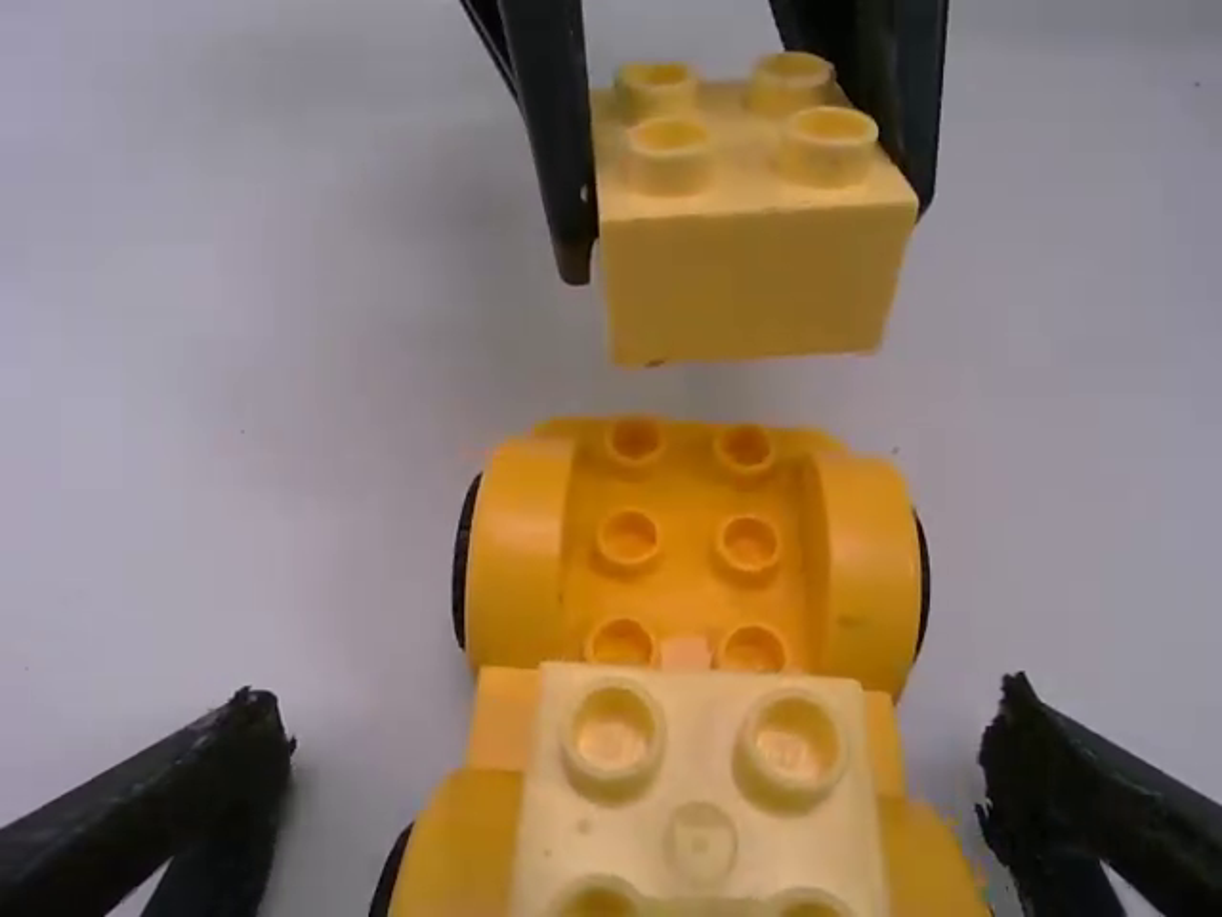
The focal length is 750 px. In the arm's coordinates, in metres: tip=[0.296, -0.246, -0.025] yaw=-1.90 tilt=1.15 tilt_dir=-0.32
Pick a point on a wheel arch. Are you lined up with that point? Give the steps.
Wheel arch: at (520, 554)
Spot straight below the gripper: (631, 736)
Gap right in the image ≈ -0.013 m
Gap up in the image ≈ 0.016 m
Image right, in the arm's axes = (cos(yaw), sin(yaw)) = (cos(-1.90), sin(-1.90)) = (-0.323, -0.946)
Image up, in the arm's axes = (-sin(yaw), cos(yaw)) = (0.946, -0.323)
Move = gap right × image right + gap up × image up = -0.013 × (-0.323, -0.946) + 0.016 × (0.946, -0.323) = (0.019, 0.007) m
Target = tip + move = (0.296, -0.246) + (0.019, 0.007) = (0.315, -0.239) m
Length of the move = √(0.019² + 0.007²) = 0.02025 m
Lined up (within 0.02 m)? 0.02025 ≥ 0.02, so no
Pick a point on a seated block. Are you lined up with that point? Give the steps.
Seated block: at (701, 788)
Spot straight below the gripper: (631, 736)
Gap right in the image ≈ 0.007 m
Gap up in the image ≈ -0.014 m
Image right, in the arm's axes = (cos(yaw), sin(yaw)) = (cos(-1.90), sin(-1.90)) = (-0.323, -0.946)
Image up, in the arm's axes = (-sin(yaw), cos(yaw)) = (0.946, -0.323)
Move = gap right × image right + gap up × image up = 0.007 × (-0.323, -0.946) + (-0.014) × (0.946, -0.323) = (-0.016, -0.002) m
Target = tip + move = (0.296, -0.246) + (-0.016, -0.002) = (0.280, -0.248) m
Length of the move = √((-0.016)² + (-0.002)²) = 0.016 m
Lined up (within 0.02 m)? 0.016 < 0.02, so yes
